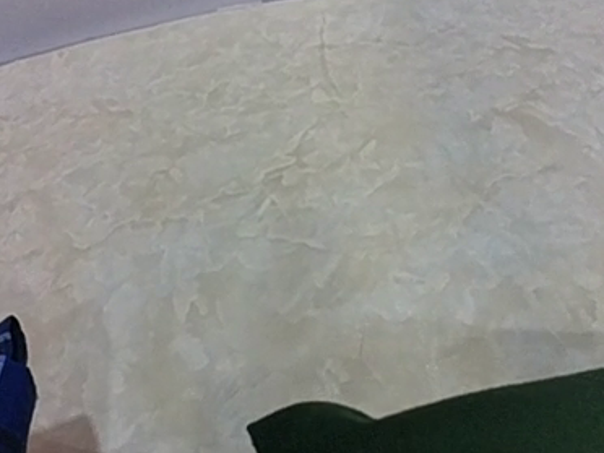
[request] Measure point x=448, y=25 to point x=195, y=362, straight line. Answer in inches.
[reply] 13.5
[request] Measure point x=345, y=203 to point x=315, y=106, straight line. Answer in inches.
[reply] 3.6
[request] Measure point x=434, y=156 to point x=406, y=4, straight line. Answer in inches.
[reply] 7.5
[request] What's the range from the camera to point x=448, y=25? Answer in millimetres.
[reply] 442
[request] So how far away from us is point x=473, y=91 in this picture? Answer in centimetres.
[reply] 38.8
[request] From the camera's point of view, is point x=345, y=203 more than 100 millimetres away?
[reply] yep
